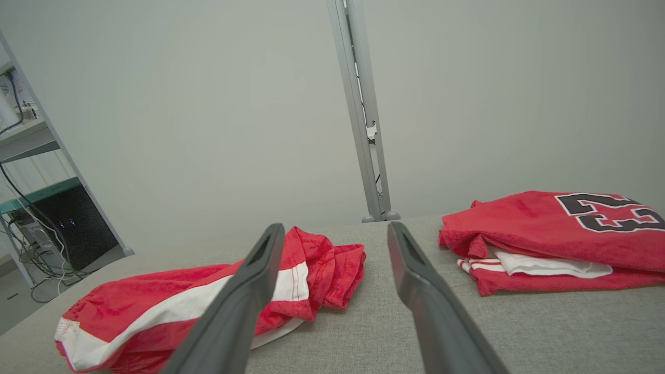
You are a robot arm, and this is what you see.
which one is more distant the spot at (297,22) or the spot at (374,297)
Answer: The spot at (297,22)
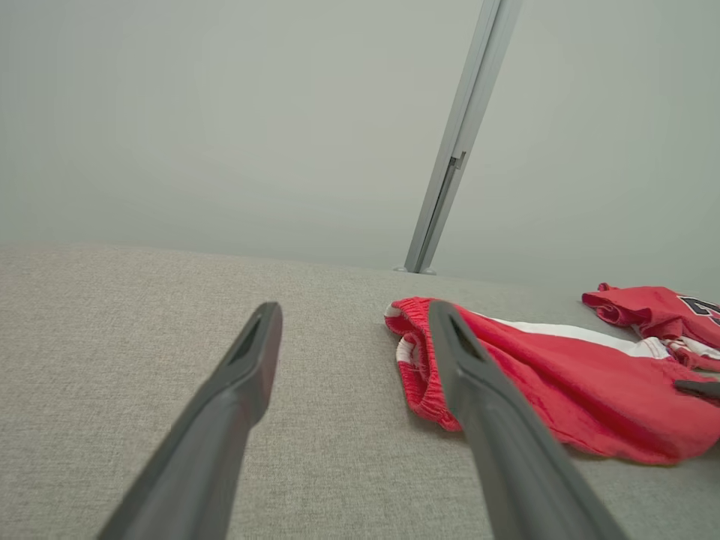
which one is more distant the spot at (339,357) or the spot at (133,450)
Answer: The spot at (339,357)
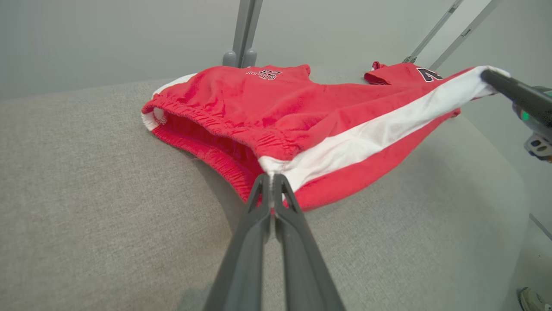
which one is more distant the spot at (236,132) or the spot at (496,60)
Answer: The spot at (496,60)
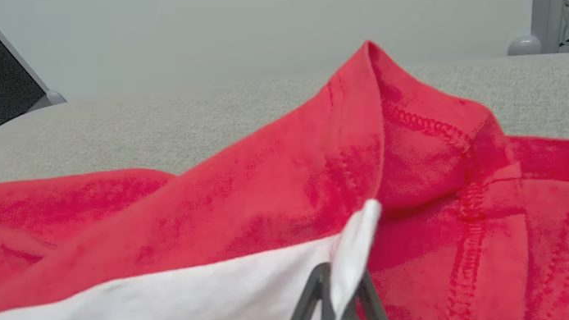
which one is more distant the spot at (525,44) or the spot at (52,74)
Answer: The spot at (52,74)
